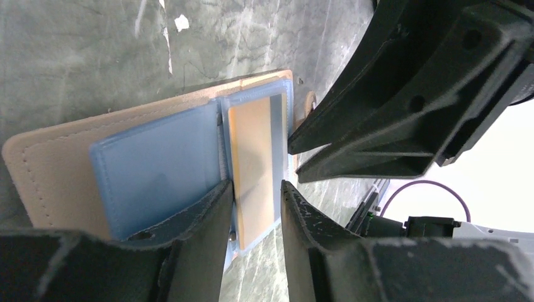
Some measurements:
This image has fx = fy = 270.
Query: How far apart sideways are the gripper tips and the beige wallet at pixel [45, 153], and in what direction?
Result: 0.057m left
